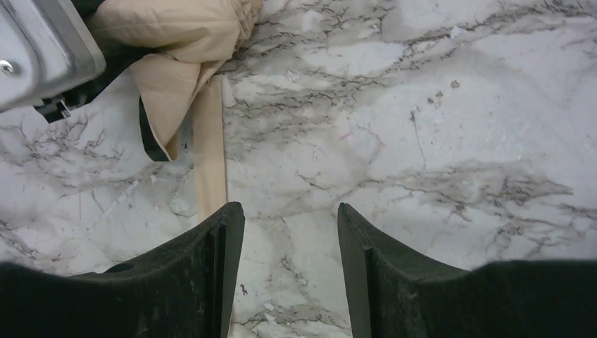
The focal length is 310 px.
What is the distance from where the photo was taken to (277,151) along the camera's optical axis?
25.1cm

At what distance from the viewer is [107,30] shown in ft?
0.732

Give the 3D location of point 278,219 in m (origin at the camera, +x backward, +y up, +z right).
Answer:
(-0.252, -0.040, -0.018)

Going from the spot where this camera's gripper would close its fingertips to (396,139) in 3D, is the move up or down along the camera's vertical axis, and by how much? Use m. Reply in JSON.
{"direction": "up", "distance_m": 0.042}

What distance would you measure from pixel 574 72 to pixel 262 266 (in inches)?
10.24

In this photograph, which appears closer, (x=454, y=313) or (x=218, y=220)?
(x=454, y=313)

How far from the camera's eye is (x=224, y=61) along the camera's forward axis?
24.7cm

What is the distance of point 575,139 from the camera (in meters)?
0.195

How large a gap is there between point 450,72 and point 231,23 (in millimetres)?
161

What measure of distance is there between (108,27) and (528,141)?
307 mm

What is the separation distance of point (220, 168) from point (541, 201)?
9.44 inches

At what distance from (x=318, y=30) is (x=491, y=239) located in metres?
0.200

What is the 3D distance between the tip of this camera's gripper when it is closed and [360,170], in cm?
10.0

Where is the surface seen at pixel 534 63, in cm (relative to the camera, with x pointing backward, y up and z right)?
(-20.1, 7.1, 15.6)

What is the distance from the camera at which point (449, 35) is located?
21.5 cm

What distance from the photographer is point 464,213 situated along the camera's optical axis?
213 millimetres

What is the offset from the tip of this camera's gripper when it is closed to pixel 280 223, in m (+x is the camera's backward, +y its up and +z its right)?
(-0.102, -0.025, -0.011)

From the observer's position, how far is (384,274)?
2.65 inches

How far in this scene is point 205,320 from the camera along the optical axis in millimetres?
92

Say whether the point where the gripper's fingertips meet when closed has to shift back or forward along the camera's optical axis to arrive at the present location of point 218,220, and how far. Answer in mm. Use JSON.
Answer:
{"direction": "back", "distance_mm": 32}

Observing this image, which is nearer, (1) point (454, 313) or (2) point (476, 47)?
(1) point (454, 313)

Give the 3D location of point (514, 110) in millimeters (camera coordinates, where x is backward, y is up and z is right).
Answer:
(-204, 41, 144)

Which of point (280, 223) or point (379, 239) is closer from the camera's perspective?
point (379, 239)

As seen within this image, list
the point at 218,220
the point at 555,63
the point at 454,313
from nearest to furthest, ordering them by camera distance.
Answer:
the point at 454,313 < the point at 218,220 < the point at 555,63

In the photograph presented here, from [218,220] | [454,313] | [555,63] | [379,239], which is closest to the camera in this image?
[454,313]

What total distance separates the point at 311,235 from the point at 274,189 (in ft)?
0.159

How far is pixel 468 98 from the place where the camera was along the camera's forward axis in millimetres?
212
